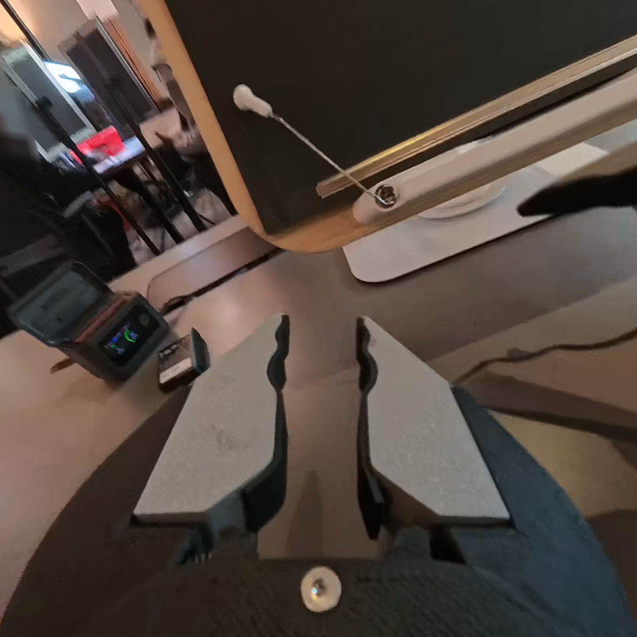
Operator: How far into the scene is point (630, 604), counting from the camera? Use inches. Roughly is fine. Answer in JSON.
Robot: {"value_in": 4}
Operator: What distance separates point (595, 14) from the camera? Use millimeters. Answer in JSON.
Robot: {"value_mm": 181}
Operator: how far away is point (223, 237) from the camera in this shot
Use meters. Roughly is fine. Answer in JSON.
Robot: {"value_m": 0.48}
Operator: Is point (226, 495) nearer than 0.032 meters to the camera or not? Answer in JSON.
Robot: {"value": false}
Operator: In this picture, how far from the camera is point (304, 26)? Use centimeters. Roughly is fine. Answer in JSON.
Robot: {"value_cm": 19}
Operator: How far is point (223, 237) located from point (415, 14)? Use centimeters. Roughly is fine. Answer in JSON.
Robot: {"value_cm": 35}
